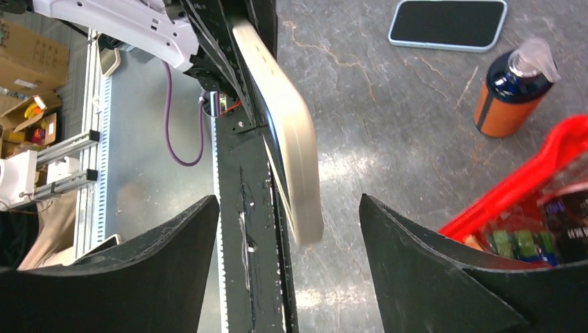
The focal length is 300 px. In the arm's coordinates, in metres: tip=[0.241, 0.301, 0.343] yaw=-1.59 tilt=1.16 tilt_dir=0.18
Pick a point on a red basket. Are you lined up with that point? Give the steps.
Red basket: pixel (566, 142)
Going straight down, the gripper lands at: (382, 226)
Error right in the picture: about 0.144 m
Error up in the picture: about 0.037 m
Picture right, in the arm's axes = (cos(yaw), sin(yaw)) = (cos(-1.59), sin(-1.59)) = (-0.019, -1.000)
Picture up, in the arm's axes = (-sin(yaw), cos(yaw)) = (1.000, -0.019)
Move = error right * picture right + error up * picture up = 0.144 * (-0.019, -1.000) + 0.037 * (1.000, -0.019) = (0.034, -0.145) m
Goal = tip + move = (0.241, 0.301) + (0.034, -0.145) = (0.275, 0.156) m
Length of the move = sqrt(0.034^2 + (-0.145)^2) = 0.149 m
Lined up (within 0.02 m)? 0.149 >= 0.02, so no
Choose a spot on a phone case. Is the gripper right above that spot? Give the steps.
Phone case: pixel (399, 43)
Going straight down, the gripper lands at: (382, 226)
Error right in the picture: about 0.051 m
Error up in the picture: about 0.286 m
Picture right, in the arm's axes = (cos(yaw), sin(yaw)) = (cos(-1.59), sin(-1.59)) = (-0.019, -1.000)
Picture up, in the arm's axes = (-sin(yaw), cos(yaw)) = (1.000, -0.019)
Move = error right * picture right + error up * picture up = 0.051 * (-0.019, -1.000) + 0.286 * (1.000, -0.019) = (0.285, -0.056) m
Goal = tip + move = (0.241, 0.301) + (0.285, -0.056) = (0.526, 0.245) m
Length of the move = sqrt(0.285^2 + (-0.056)^2) = 0.290 m
Lined up (within 0.02 m)? 0.290 >= 0.02, so no
